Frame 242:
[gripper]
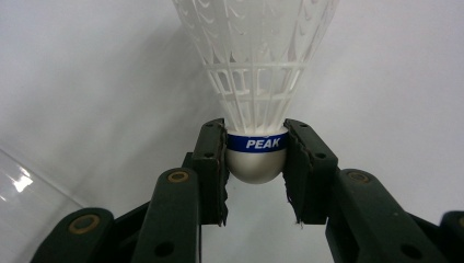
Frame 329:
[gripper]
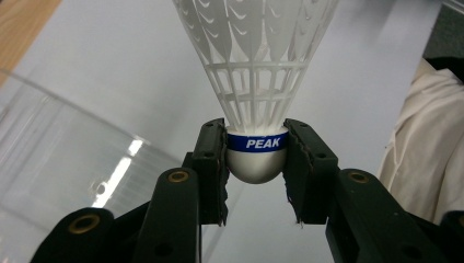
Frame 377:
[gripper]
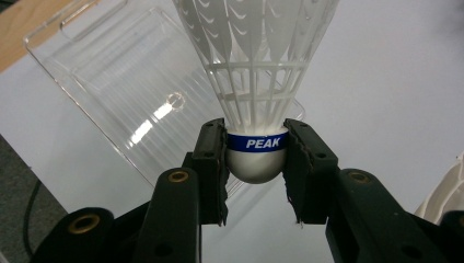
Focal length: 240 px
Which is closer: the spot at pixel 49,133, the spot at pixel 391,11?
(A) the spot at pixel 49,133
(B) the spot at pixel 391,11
A

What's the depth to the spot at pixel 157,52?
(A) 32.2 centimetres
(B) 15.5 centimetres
A

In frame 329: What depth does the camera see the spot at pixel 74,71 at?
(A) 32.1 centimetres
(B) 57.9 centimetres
A

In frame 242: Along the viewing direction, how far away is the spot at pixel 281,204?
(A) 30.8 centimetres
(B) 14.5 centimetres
B

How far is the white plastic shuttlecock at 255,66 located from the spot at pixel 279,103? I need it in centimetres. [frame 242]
1.5 centimetres

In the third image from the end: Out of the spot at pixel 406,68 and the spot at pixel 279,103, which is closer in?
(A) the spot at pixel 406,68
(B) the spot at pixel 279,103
B

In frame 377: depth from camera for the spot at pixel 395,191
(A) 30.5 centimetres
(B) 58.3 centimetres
A

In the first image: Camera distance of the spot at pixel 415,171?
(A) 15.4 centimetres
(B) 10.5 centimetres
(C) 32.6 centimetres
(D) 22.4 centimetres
A

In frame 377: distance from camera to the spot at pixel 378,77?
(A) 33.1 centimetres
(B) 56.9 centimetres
A

